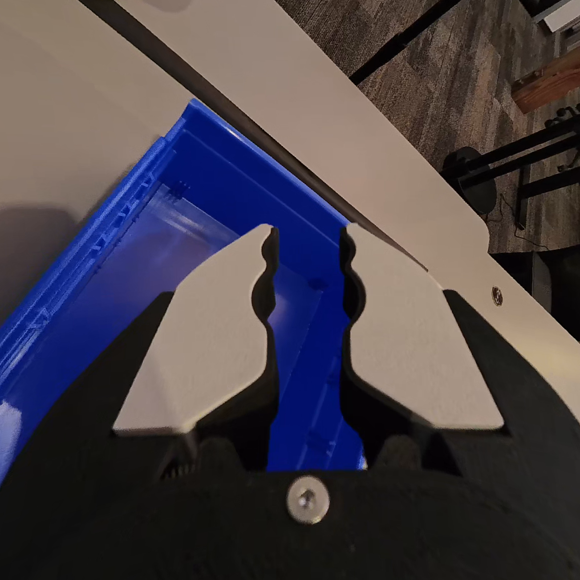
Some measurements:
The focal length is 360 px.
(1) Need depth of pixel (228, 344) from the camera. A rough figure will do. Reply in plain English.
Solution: The distance between the lens and pixel (228, 344) is 0.08 meters.
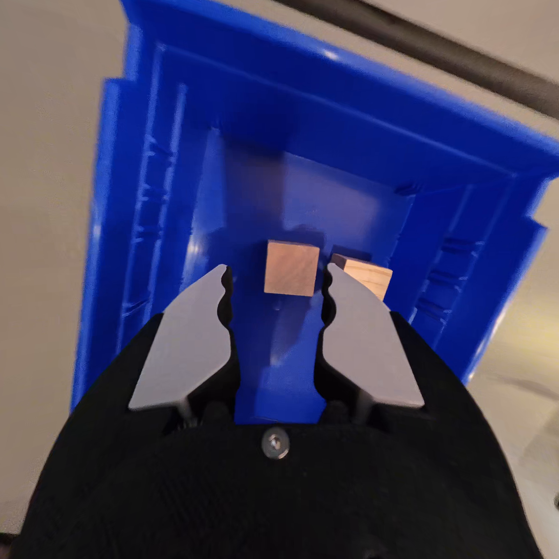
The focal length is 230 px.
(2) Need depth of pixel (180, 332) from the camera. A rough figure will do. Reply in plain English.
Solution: The distance between the lens and pixel (180, 332) is 0.08 meters.
